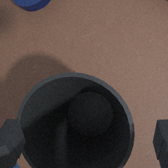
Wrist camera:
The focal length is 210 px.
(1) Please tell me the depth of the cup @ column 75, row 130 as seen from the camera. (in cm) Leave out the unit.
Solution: 24.2
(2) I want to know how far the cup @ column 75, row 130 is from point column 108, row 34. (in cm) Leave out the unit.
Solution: 12.2
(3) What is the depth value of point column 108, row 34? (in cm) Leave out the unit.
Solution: 24.2
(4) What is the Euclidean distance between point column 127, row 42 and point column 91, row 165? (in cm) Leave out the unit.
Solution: 14.8
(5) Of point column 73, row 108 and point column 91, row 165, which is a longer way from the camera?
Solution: point column 73, row 108
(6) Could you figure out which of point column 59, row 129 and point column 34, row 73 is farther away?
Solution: point column 34, row 73
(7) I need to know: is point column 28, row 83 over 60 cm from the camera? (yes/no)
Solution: No
